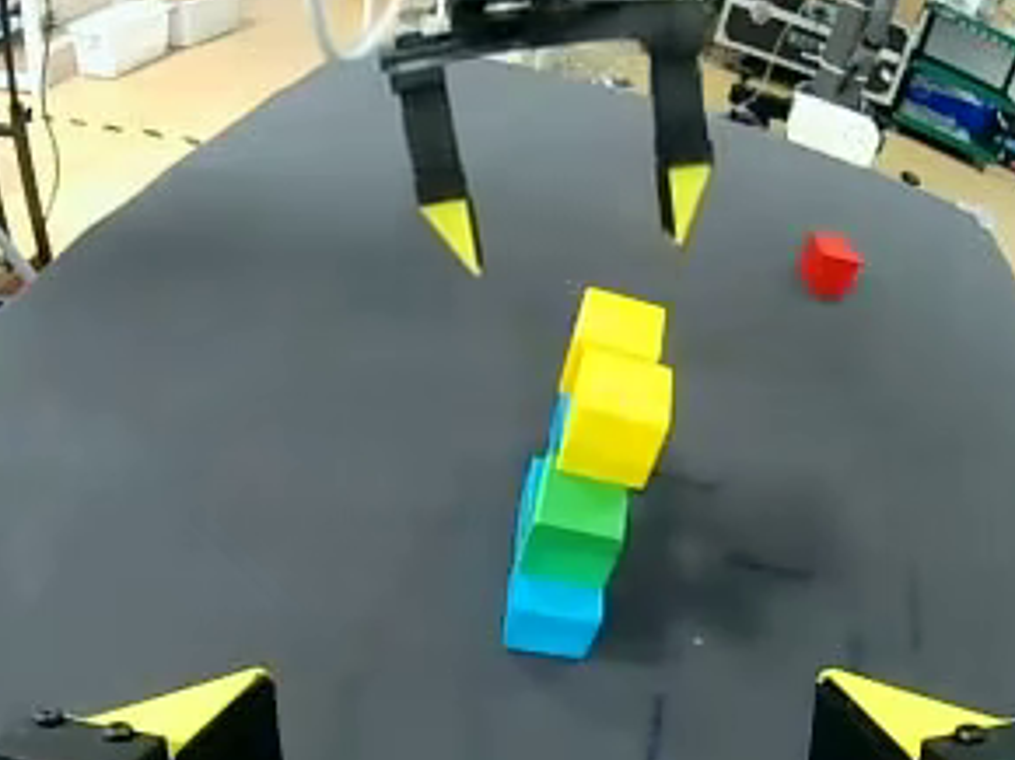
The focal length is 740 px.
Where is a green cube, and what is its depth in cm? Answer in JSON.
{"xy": [575, 516], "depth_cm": 23.3}
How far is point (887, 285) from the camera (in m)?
0.507
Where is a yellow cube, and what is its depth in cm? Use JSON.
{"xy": [624, 397], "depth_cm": 23.1}
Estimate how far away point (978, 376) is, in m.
0.446
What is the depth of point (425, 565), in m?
0.276
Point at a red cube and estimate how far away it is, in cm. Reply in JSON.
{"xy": [824, 264], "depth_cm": 46.5}
